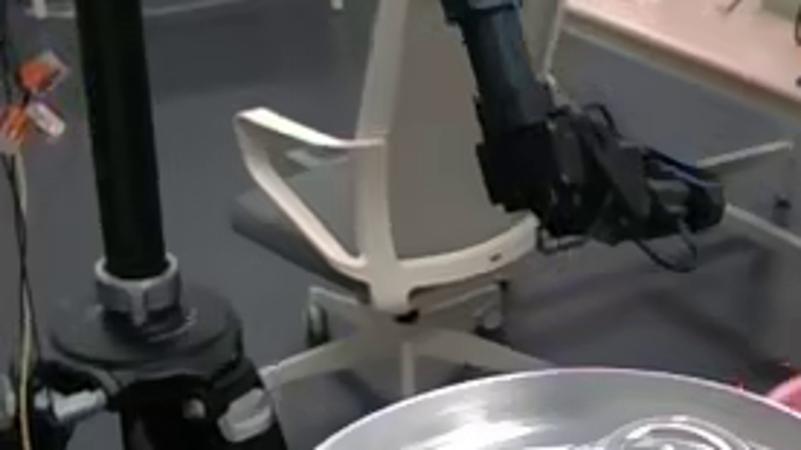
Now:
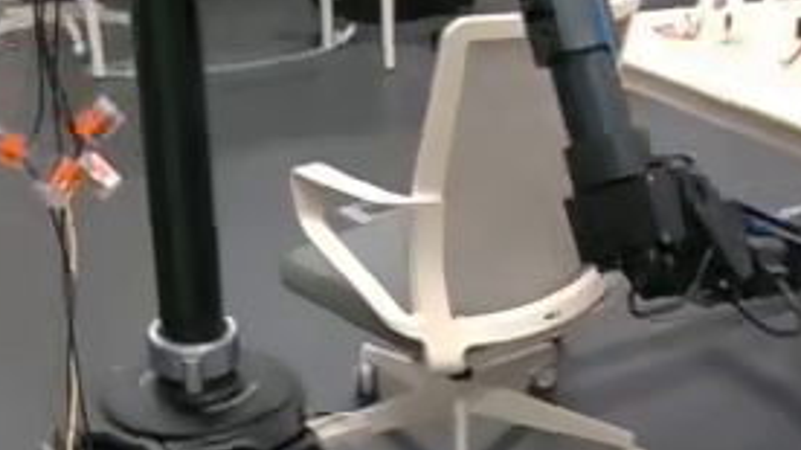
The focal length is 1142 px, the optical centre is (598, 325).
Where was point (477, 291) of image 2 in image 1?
[421, 234]
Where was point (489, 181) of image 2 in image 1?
[431, 125]
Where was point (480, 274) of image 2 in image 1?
[423, 217]
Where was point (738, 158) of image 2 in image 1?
[685, 102]
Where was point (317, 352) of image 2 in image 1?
[266, 294]
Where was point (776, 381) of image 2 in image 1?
[717, 322]
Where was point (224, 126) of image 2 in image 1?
[169, 67]
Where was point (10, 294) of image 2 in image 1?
out of view
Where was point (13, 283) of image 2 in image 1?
out of view
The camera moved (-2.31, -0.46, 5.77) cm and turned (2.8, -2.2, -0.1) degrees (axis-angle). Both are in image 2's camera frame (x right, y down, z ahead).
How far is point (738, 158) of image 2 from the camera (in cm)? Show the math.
Match in image 1: (685, 102)
Lens distortion: small
With the camera's turn undone = (685, 102) rotated by (-2.8, 2.2, 0.1) degrees = (729, 159)
Disparity in x = 729 - 738 = -9 px, too small to triangulate
Depth by eye ~ 407.0 cm
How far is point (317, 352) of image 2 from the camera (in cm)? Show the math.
Match in image 1: (266, 294)
Lens distortion: small
With the camera's turn undone = (266, 294) rotated by (-2.8, 2.2, 0.1) degrees = (313, 349)
Disparity in x = 313 - 317 = -4 px, too small to triangulate
Depth by eye ~ 261.9 cm
